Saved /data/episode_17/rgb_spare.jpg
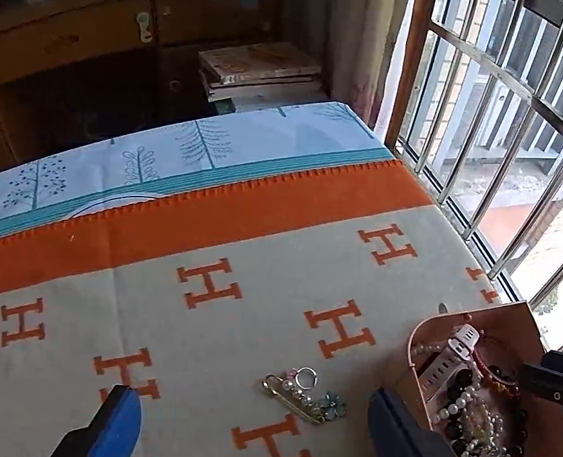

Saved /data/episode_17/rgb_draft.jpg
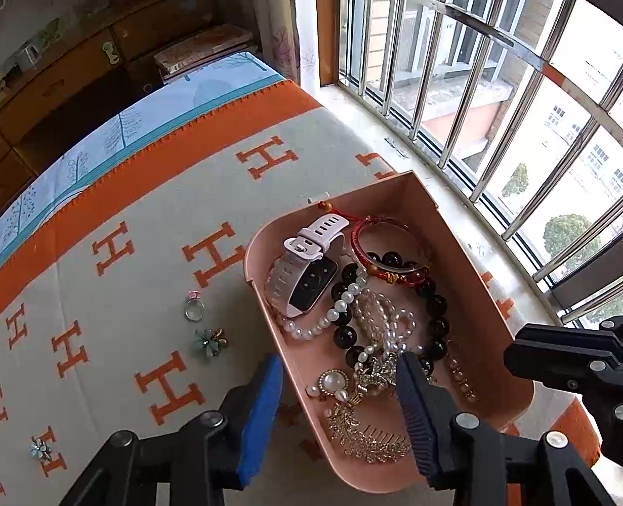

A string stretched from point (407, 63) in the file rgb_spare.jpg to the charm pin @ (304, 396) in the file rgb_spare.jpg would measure 0.899m.
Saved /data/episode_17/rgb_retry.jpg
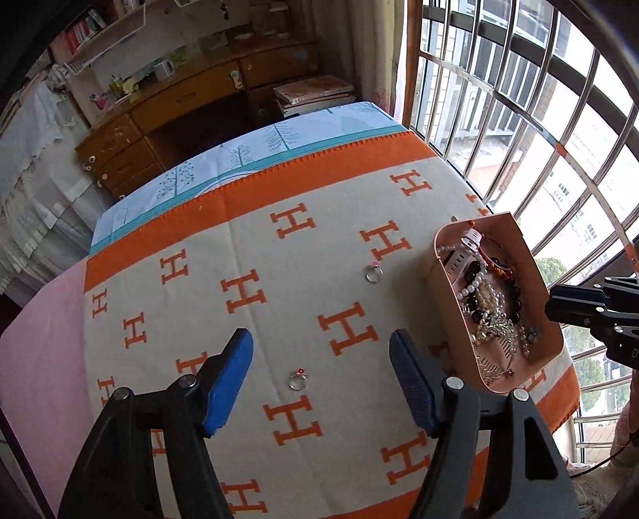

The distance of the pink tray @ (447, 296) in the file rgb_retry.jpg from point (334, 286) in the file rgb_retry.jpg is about 0.117m.
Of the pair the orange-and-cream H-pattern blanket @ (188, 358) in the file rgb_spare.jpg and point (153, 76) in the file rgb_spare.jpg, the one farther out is point (153, 76) in the file rgb_spare.jpg.
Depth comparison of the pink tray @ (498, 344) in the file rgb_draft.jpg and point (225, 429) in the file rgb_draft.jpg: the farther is the pink tray @ (498, 344) in the file rgb_draft.jpg.
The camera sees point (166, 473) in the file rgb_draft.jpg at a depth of 0.059m.
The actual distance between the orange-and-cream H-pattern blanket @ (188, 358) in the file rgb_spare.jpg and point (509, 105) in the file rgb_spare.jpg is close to 1.511m.
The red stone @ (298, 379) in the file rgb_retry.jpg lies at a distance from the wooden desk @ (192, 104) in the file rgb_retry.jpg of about 1.073m.
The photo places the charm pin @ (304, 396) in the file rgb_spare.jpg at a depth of 0.266m.
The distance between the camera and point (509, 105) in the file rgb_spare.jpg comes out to 1.295m.
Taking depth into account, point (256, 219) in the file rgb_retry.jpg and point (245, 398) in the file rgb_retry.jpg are 0.218m apart.
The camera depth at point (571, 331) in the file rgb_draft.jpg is 0.102m.
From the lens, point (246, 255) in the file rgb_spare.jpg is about 0.354m away.
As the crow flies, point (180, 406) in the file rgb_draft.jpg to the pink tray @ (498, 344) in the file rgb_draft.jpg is 0.222m.
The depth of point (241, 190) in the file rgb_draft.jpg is 0.273m.
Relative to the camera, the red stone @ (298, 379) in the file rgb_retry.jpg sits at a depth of 0.220m.
